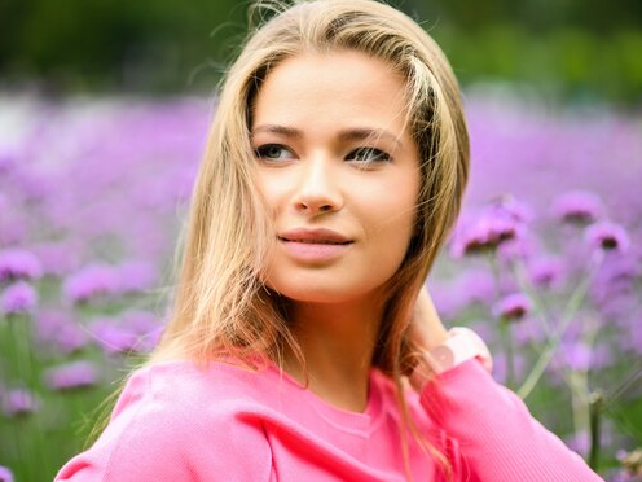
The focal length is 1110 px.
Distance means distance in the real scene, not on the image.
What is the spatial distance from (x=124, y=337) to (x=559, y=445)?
1.39 m

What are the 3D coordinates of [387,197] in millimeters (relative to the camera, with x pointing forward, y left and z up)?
(1894, -114, 74)

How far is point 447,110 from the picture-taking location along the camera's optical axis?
202 centimetres

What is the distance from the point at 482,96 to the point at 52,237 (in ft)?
41.9

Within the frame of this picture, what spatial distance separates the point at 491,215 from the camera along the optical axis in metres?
2.46

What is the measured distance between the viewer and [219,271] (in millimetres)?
1888

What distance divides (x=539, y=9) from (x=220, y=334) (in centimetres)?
3673

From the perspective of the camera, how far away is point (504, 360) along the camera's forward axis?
3.56 m

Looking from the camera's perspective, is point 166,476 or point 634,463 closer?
point 166,476

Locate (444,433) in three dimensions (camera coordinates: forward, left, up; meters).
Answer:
(2.11, -0.23, -0.36)

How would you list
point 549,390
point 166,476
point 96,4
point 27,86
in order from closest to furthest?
point 166,476
point 549,390
point 27,86
point 96,4

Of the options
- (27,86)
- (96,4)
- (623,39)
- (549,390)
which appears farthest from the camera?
(96,4)

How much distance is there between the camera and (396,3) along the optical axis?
102 inches

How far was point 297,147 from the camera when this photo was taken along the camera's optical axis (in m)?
1.86

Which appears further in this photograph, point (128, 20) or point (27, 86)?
point (128, 20)

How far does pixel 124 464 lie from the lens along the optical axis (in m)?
1.57

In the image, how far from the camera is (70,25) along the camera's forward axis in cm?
2819

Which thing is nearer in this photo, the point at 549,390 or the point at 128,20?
the point at 549,390

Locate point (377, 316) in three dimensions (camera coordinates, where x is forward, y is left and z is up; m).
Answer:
(2.10, -0.11, -0.14)

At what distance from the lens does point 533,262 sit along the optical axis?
10.5ft

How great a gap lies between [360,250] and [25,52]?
89.8 ft

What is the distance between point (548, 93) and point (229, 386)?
15723 millimetres

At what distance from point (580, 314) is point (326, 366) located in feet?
7.25
